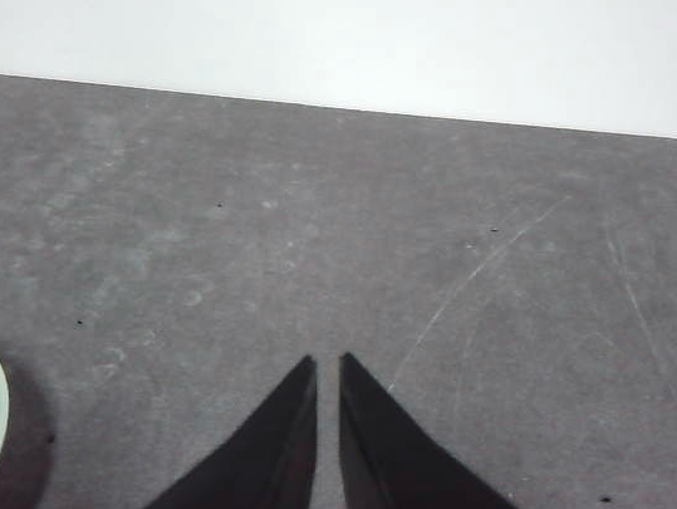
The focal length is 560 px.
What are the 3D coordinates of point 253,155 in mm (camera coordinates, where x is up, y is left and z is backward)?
(99, 85, -559)

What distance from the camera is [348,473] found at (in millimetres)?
111

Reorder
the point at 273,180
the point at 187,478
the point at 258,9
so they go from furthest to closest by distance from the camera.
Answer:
the point at 258,9 → the point at 273,180 → the point at 187,478

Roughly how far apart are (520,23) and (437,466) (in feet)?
2.16

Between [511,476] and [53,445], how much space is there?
209 mm

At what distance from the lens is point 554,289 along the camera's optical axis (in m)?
0.41

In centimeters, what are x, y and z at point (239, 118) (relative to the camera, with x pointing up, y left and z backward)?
(15.6, 11.4, -64.5)

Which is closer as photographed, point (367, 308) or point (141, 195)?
point (367, 308)

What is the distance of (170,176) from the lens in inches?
19.70

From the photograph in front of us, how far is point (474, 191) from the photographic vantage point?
0.54m

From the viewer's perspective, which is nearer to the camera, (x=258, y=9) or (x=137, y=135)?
(x=137, y=135)

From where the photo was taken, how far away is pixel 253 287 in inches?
14.65

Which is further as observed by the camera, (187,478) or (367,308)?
(367,308)

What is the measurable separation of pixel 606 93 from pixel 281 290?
1.691 feet

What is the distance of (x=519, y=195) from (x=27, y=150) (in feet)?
1.51

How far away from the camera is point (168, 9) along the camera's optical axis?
0.64 metres

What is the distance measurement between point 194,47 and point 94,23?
0.12 metres

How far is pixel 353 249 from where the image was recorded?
0.43 m

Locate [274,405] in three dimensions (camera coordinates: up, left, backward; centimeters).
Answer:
(-2.6, 1.1, -9.9)

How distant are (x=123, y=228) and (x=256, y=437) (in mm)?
364

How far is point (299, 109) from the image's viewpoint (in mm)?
693

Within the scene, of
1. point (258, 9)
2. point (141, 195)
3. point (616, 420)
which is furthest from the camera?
point (258, 9)

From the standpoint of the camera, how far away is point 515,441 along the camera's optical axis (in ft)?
0.94
